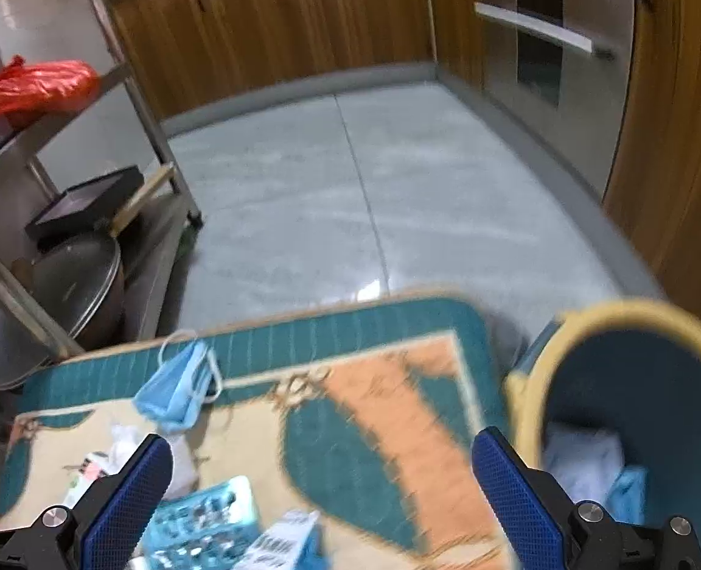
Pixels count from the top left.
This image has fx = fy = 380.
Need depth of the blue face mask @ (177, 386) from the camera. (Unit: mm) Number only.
264
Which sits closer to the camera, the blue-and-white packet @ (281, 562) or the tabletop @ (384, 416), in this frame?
blue-and-white packet
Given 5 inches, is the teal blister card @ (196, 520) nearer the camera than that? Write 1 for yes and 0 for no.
0
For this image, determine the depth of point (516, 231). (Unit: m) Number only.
0.721
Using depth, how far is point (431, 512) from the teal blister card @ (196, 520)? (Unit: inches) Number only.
6.5
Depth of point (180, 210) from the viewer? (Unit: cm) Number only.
76.9
